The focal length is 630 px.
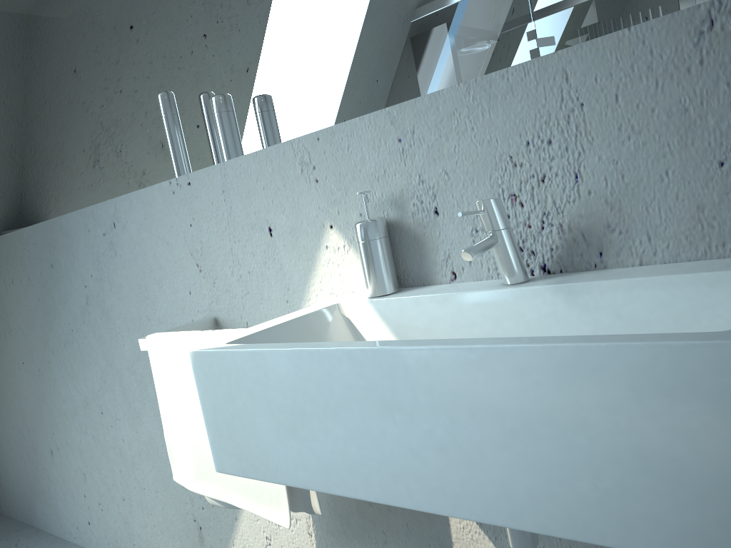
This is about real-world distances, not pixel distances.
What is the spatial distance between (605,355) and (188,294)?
128 cm

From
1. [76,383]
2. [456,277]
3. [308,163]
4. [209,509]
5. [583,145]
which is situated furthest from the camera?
[76,383]

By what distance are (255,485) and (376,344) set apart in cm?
68

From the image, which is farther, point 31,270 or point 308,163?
point 31,270

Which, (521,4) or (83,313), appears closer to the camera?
(521,4)

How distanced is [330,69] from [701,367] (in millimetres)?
1047

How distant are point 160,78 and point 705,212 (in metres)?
1.42

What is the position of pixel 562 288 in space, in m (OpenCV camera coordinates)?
(0.29, 0.02, 0.93)

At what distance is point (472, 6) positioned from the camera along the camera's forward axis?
3.71 feet

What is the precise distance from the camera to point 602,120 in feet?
3.01

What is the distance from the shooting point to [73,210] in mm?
2197

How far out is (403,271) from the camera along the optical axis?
3.93 feet

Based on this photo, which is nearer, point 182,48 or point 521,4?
point 521,4

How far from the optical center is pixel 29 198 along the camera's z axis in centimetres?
239

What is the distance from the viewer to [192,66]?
165 cm

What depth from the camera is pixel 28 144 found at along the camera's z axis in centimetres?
231

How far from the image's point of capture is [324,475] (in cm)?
85

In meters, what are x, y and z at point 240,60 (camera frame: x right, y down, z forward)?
(-0.30, -0.52, 1.53)

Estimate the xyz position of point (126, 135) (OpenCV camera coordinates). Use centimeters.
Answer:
(-72, -42, 190)

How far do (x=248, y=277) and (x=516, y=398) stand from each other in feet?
3.15

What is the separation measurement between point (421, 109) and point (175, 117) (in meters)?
0.79

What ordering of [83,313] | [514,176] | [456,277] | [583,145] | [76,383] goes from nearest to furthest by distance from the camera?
1. [583,145]
2. [514,176]
3. [456,277]
4. [83,313]
5. [76,383]

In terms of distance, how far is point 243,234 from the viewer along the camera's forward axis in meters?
1.47
